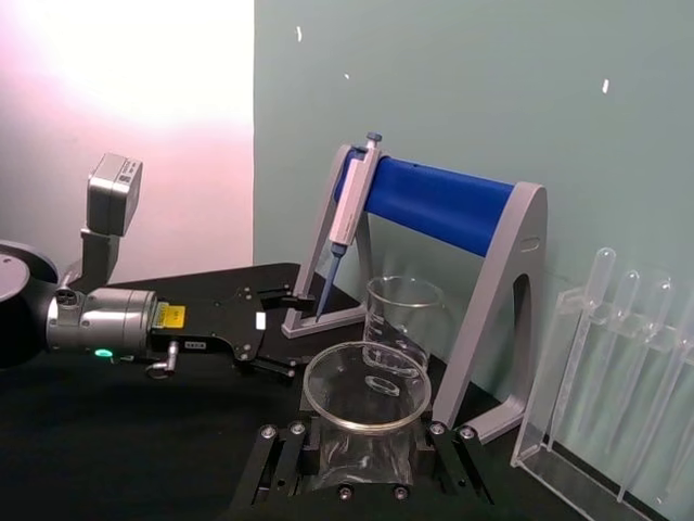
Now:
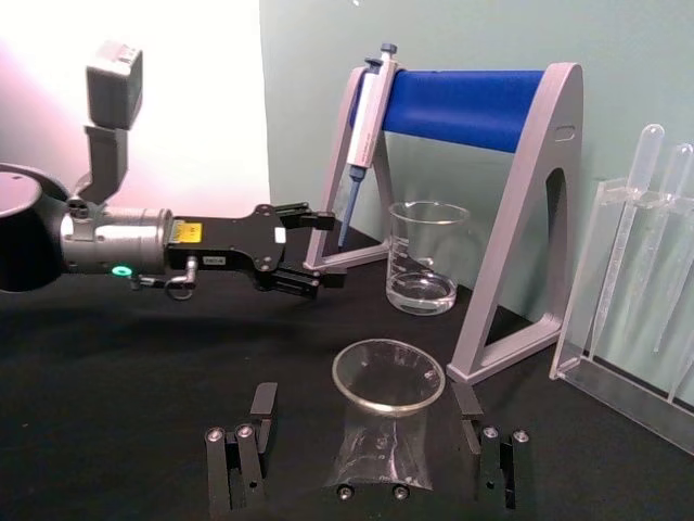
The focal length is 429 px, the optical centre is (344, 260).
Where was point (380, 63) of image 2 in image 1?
[365, 151]
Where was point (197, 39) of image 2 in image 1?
[193, 89]
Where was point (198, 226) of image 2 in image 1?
[182, 309]
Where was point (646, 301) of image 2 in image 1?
[601, 397]
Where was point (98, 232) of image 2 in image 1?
[83, 318]
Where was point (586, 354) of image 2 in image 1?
[545, 441]
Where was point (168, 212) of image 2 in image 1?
[153, 296]
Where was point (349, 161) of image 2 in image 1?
[332, 236]
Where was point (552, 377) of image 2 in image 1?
[513, 464]
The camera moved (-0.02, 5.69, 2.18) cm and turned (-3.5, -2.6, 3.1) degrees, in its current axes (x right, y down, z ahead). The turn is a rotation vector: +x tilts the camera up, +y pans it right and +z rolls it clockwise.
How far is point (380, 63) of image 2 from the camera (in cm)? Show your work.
In image 1: (365, 151)
Lens distortion: small
Corrected for the turn = (365, 151) rotated by (3.5, 2.6, -3.1) degrees = (378, 121)
Shift in y = 121 - 63 = 58 px
Pixels from centre = 121 - 260 = -139 px
Depth = (focal length * move down - pixels from centre * move ahead) / shift = (429 * 5.69 - (-139) * 2.18) / 58 = (2441.01 - (-303.02)) / 58 = 2744.03 / 58 = 47.3 cm
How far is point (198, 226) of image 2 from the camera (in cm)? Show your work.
In image 1: (182, 309)
Lens distortion: small
Corrected for the turn = (182, 309) rotated by (3.5, 2.6, -3.1) degrees = (207, 290)
Shift in y = 290 - 226 = 64 px
Pixels from centre = 290 - 260 = 30 px
Depth = (focal length * move down - pixels from centre * move ahead) / shift = (429 * 5.69 - 30 * 2.18) / 64 = (2441.01 - 65.4) / 64 = 2375.61 / 64 = 37.1 cm
